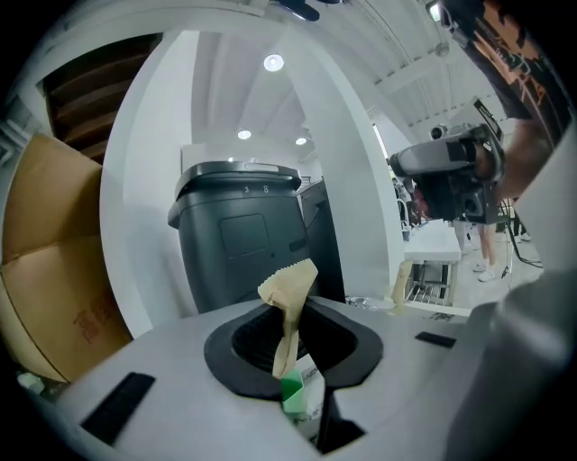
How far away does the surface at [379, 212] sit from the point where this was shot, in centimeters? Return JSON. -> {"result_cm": 44.5}
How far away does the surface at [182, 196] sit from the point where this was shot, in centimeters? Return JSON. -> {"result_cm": 37.3}
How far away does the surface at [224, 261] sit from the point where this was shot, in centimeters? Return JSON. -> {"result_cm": 38.8}
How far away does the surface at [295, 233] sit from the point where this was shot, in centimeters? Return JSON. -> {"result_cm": 57.6}
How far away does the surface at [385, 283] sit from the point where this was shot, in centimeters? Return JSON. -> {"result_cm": 45.3}
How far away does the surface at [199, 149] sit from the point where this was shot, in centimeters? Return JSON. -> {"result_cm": 118.6}
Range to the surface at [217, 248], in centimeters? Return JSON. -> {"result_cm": 38.3}
